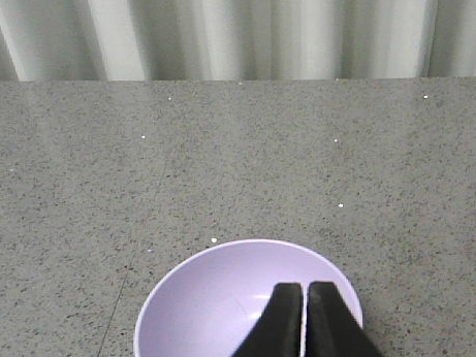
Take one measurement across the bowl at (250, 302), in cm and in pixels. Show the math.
Actual size ≈ 13.1 cm
Edges: (134, 354), (333, 265)
Size in the image = √((333 - 134)² + (354 - 265)²) = 218 px
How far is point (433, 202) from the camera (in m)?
0.476
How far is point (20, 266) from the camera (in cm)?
41.9
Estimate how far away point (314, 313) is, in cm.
9.9
